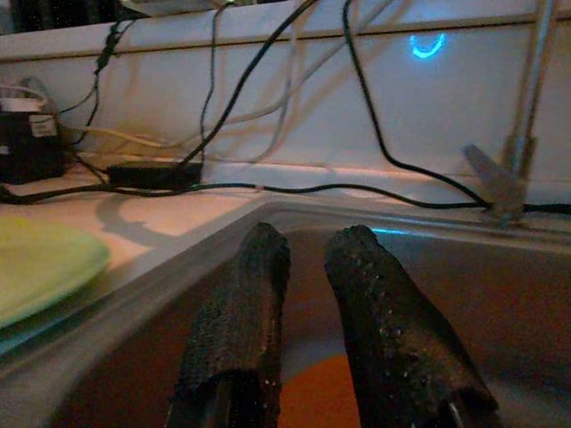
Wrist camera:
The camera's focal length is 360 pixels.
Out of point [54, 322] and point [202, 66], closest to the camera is point [54, 322].
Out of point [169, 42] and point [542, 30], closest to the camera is point [542, 30].
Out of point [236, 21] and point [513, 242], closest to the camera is point [513, 242].
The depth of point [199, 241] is 33 centimetres.
